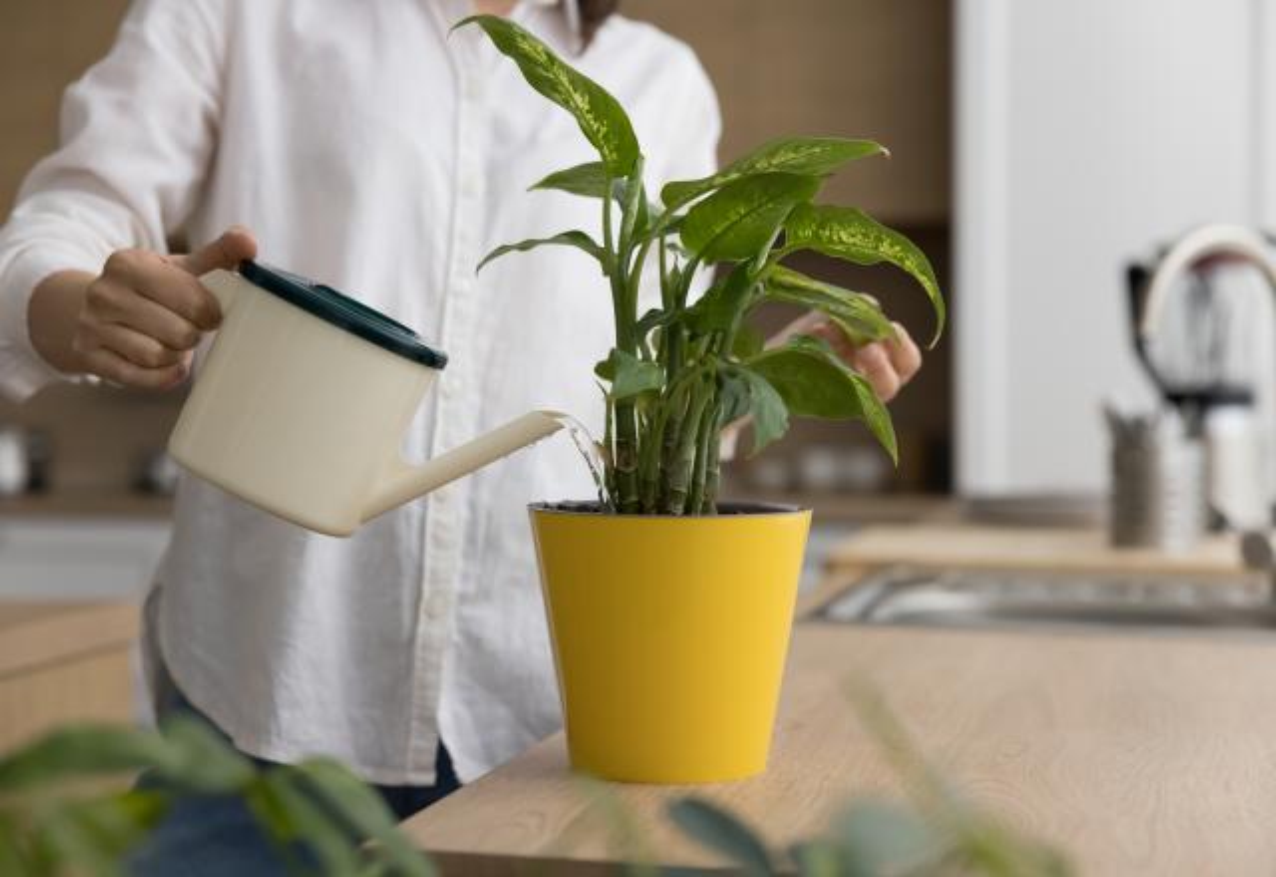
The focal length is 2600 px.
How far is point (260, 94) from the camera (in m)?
2.151
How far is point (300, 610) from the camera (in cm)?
213.7
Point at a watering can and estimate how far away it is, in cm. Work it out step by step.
Position in the image: (318, 405)
Edges: (202, 365), (485, 465)
Apparent span = sqrt((485 - 202)^2 + (465 - 365)^2) = 300 px
True span ≈ 17.6 cm
Distance = focal length * true span / apparent span = 2600 * 17.6 / 300 = 152.5 cm
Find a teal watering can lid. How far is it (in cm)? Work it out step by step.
Position in the image: (341, 311)
Edges: (240, 264), (445, 361)
Apparent span = sqrt((445 - 240)^2 + (361 - 264)^2) = 227 px
True span ≈ 13.2 cm
Distance = focal length * true span / apparent span = 2600 * 13.2 / 227 = 151.2 cm
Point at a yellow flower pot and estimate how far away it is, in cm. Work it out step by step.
Position in the image: (670, 636)
Edges: (662, 782), (676, 519)
Apparent span = sqrt((676 - 662)^2 + (782 - 519)^2) = 263 px
True span ≈ 15.5 cm
Distance = focal length * true span / apparent span = 2600 * 15.5 / 263 = 153.2 cm
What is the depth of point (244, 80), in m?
2.153
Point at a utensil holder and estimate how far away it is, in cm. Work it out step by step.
Position in the image: (1157, 491)
Edges: (1157, 547), (1159, 429)
Apparent span = sqrt((1159 - 1157)^2 + (547 - 429)^2) = 118 px
True span ≈ 16.1 cm
Distance = focal length * true span / apparent span = 2600 * 16.1 / 118 = 354.7 cm
